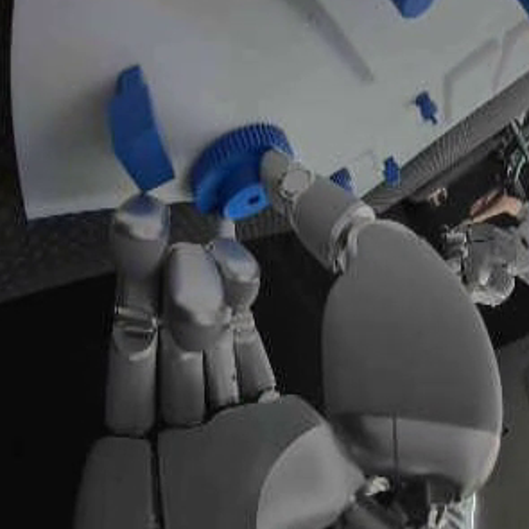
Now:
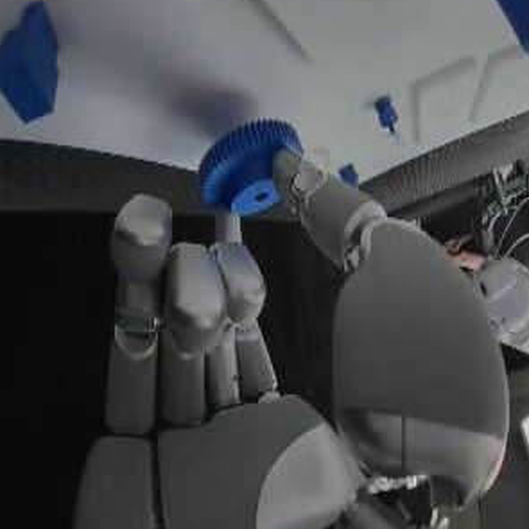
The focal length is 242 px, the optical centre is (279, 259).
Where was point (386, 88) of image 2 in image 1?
[426, 85]
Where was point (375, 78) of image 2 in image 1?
[419, 79]
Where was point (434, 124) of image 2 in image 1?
[464, 103]
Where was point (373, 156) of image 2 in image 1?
[410, 144]
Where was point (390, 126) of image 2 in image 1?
[432, 118]
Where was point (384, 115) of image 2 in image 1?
[425, 109]
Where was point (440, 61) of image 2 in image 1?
[469, 51]
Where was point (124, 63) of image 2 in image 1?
[216, 112]
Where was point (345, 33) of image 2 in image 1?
[400, 50]
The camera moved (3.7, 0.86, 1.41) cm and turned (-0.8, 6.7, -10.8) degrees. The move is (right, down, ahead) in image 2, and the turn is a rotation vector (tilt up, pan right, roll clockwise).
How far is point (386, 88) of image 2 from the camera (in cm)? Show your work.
Match in image 1: (426, 85)
Lens distortion: too large to triangulate
Estimated depth: about 14.2 cm
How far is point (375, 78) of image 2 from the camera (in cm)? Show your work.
Match in image 1: (419, 79)
Lens distortion: too large to triangulate
Estimated depth: about 13.0 cm
